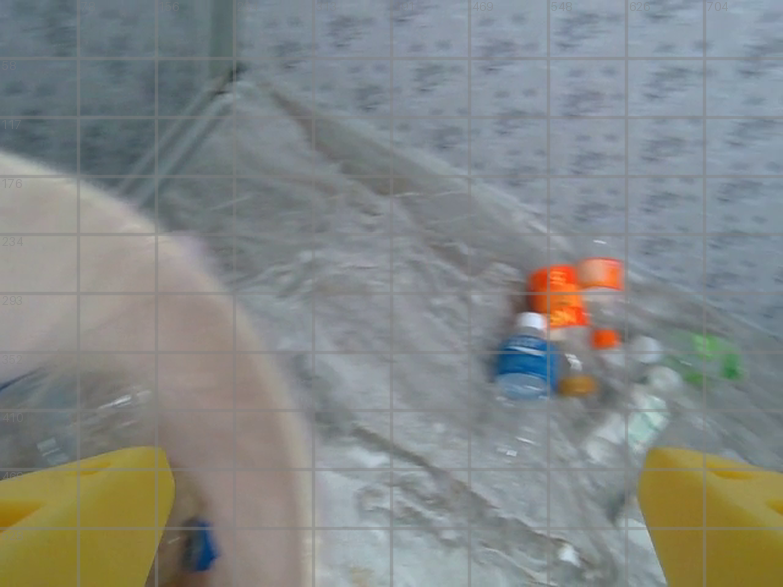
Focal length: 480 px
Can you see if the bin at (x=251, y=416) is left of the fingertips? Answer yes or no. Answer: Yes.
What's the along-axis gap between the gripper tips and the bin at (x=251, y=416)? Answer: About 6.2 centimetres.
